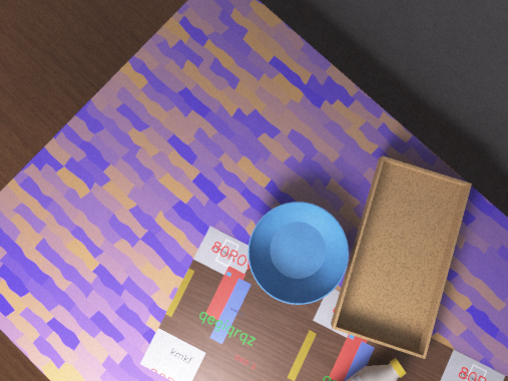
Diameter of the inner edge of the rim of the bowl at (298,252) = 175 mm
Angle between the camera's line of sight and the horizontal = 85°
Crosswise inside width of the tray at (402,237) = 161 mm
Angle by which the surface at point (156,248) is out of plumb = 90°
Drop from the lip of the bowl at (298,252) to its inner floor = 43 mm
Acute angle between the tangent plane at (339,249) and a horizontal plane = 51°
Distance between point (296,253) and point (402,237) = 202 mm
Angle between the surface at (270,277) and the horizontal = 47°
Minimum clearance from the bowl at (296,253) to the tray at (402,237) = 11 mm
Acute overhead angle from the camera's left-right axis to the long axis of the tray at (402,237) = 72°
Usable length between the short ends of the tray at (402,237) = 313 mm
